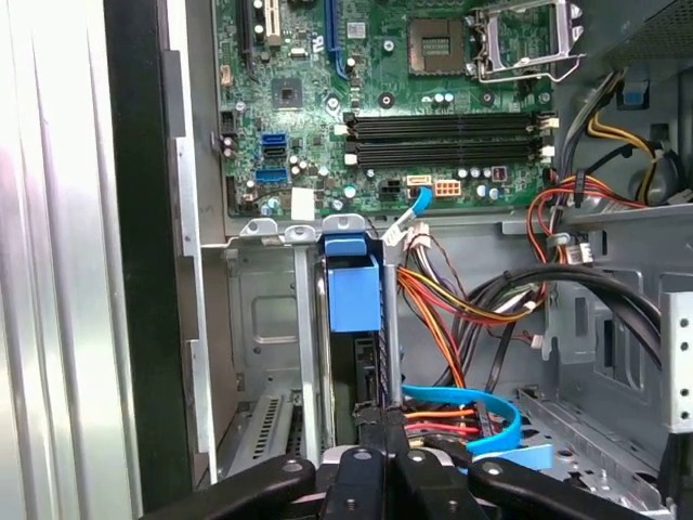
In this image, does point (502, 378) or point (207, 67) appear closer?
point (207, 67)

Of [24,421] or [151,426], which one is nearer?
[151,426]

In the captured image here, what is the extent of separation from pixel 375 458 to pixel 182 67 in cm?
15.1

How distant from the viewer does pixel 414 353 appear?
337 mm

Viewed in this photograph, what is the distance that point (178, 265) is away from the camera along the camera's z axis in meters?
0.157

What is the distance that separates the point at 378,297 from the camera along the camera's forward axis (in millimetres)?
177

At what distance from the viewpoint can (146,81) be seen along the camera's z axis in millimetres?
151

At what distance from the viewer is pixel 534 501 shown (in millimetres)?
101

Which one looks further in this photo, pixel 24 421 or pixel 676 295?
pixel 24 421

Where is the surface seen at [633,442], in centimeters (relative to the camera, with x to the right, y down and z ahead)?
(17.2, 10.6, 25.4)

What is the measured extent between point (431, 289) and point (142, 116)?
0.183 metres

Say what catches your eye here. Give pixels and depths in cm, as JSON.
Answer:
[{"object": "disk", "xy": [368, 368], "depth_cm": 18.2}]

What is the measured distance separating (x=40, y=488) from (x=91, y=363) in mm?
104

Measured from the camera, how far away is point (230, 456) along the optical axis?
23.5 centimetres

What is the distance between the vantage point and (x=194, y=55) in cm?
25.6

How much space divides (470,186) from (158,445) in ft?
0.854

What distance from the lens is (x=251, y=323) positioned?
32.9 centimetres

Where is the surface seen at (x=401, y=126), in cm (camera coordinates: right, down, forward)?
(3.9, -10.1, 31.0)
